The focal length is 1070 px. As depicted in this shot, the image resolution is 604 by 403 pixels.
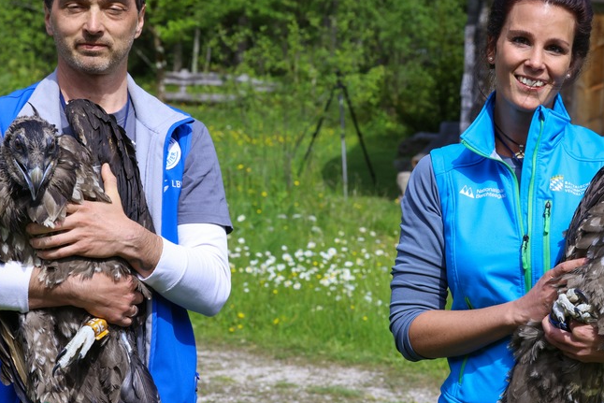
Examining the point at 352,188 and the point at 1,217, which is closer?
the point at 1,217

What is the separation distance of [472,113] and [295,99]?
97.2 inches

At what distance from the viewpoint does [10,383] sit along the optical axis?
109 inches

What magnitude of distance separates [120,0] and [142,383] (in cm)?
102

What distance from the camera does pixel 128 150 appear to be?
2884 millimetres

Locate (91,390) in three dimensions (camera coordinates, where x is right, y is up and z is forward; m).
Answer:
(-0.53, -0.48, 2.72)

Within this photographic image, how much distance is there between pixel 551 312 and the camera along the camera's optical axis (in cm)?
245

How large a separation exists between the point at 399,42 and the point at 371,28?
777 millimetres

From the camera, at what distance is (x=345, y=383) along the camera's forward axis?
797 cm

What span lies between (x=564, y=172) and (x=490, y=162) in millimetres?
188

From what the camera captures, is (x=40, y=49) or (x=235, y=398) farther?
(x=40, y=49)

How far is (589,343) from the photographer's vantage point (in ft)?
8.04

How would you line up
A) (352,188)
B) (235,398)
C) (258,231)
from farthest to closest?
(352,188) > (258,231) > (235,398)

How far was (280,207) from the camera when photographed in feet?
37.6

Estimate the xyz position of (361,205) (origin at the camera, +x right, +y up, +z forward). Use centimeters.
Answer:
(72, -5, 1294)

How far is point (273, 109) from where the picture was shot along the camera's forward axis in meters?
13.4

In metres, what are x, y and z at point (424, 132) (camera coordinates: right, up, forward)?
(2.41, 1.37, 21.13)

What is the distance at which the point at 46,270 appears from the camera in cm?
271

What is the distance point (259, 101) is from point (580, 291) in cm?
1133

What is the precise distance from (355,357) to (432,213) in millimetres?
5954

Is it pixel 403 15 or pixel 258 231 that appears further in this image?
pixel 403 15

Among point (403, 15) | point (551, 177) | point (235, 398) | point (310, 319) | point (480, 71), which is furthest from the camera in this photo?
point (403, 15)

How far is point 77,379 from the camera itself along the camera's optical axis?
272 cm
